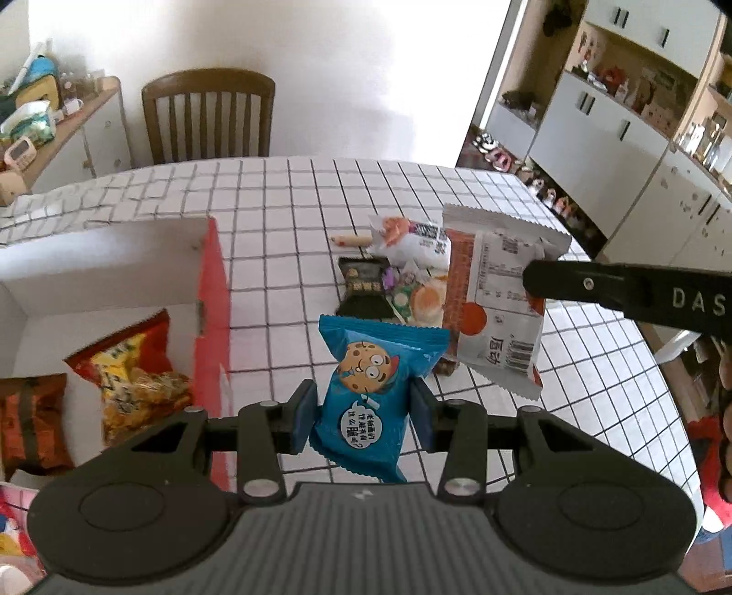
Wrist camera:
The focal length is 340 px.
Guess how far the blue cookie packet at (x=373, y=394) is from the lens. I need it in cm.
~12.5 centimetres
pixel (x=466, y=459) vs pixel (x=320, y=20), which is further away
pixel (x=320, y=20)
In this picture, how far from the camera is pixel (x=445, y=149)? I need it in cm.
~124.6 centimetres
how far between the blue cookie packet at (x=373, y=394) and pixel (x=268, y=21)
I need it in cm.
~107.3 centimetres
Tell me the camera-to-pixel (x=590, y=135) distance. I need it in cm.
~161.8 centimetres
